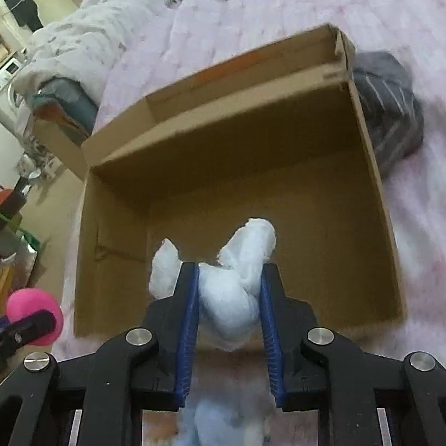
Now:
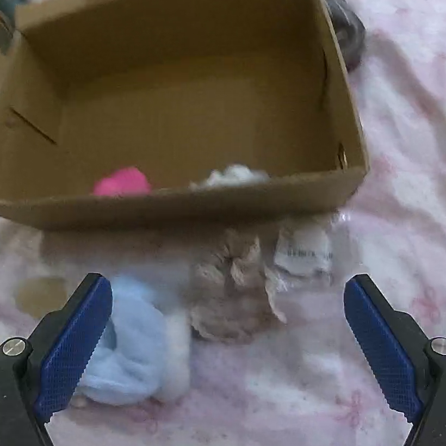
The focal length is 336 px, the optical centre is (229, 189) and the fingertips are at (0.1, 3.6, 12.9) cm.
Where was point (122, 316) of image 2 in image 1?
[206, 433]
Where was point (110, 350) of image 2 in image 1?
out of view
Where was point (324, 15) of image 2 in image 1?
[364, 133]
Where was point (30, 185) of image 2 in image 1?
[126, 306]
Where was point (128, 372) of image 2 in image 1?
out of view
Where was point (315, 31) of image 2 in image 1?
[361, 147]
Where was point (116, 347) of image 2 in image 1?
out of view
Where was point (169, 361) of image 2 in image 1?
out of view
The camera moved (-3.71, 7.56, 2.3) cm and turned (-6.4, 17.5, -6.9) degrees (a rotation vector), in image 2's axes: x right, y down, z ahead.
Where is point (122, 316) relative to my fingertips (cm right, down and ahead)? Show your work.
Same point in image 1: (206, 433)
Lens distortion: too large to triangulate
Estimated depth ≈ 17.5 cm
Right of the camera ≈ -6.1 cm
Down from the camera ≈ 7.3 cm
Offset = (right, down, depth) - fingertips = (-6.1, 7.3, 17.5) - (0.1, 3.6, 12.9) = (-6.2, 3.7, 4.6) cm
Is that point where the fingertips would close? no
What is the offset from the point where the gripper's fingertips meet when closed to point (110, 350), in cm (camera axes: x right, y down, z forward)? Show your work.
Same point in image 1: out of view, so can't triangulate
Estimated depth ≈ 18.1 cm
Right of the camera ≈ -7.4 cm
Down from the camera ≈ 9.9 cm
Offset = (right, down, depth) - fingertips = (-7.4, 9.9, 18.1) - (0.1, 3.6, 12.9) = (-7.5, 6.3, 5.2) cm
Is that point where the fingertips would close? no
